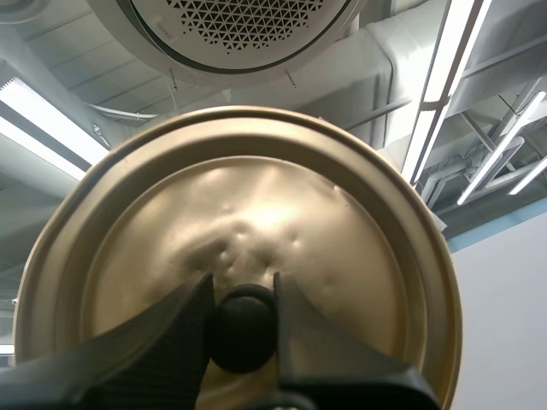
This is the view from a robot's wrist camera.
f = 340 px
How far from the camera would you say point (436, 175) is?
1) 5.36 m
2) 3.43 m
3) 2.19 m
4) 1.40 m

2)

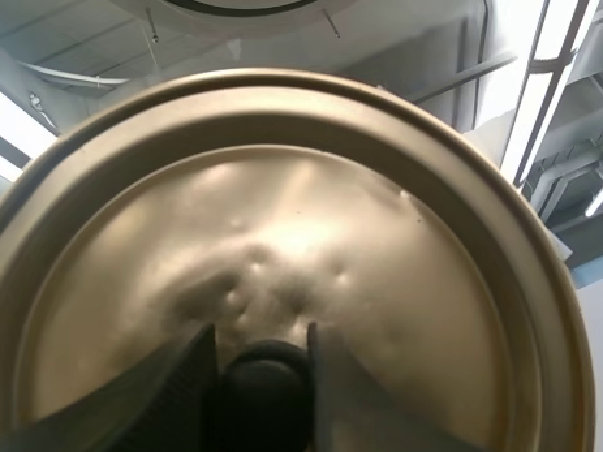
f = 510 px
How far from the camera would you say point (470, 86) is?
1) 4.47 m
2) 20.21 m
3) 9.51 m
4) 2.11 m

4)

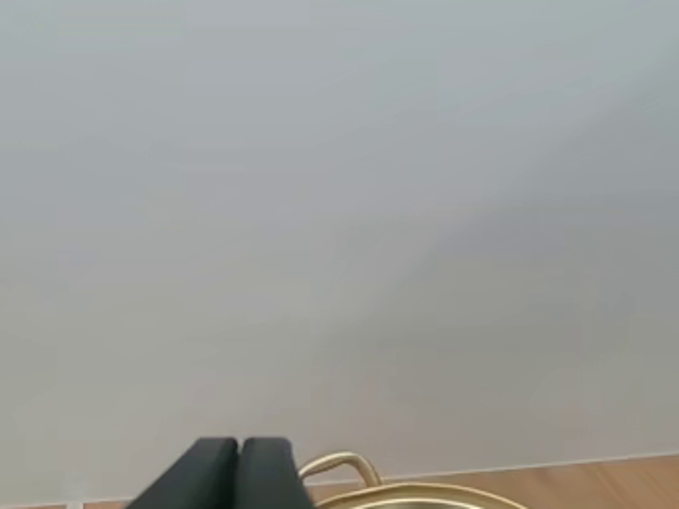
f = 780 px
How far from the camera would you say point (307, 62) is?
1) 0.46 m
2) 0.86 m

1)

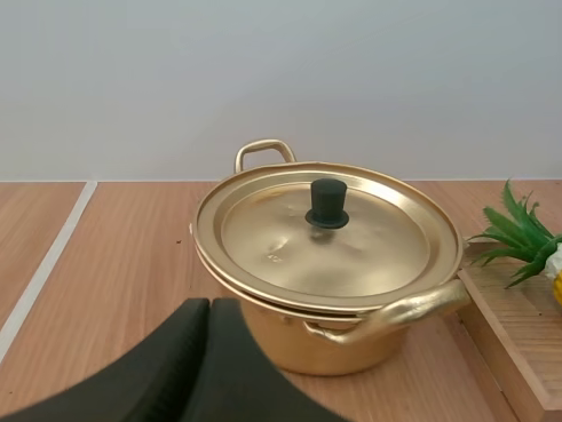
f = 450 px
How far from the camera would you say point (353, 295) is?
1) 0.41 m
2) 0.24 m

2)

